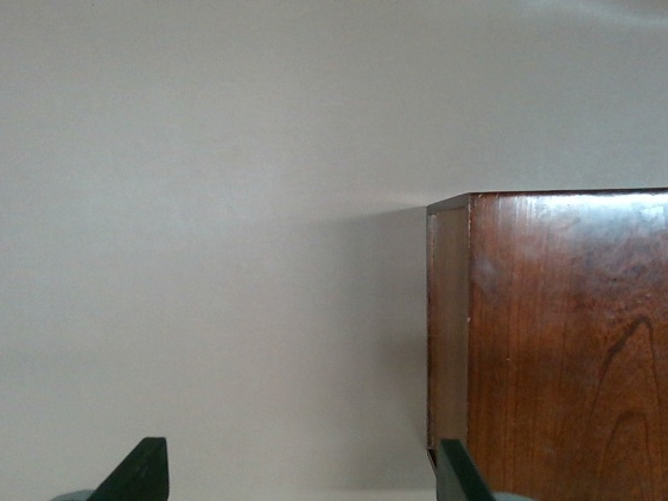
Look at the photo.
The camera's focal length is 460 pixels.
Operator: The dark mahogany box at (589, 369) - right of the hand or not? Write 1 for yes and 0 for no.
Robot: 1
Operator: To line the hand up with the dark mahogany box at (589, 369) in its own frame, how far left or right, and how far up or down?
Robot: right by 0.247 meters, down by 0.033 meters
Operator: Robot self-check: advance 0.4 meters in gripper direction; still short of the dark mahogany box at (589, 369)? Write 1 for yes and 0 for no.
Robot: 0
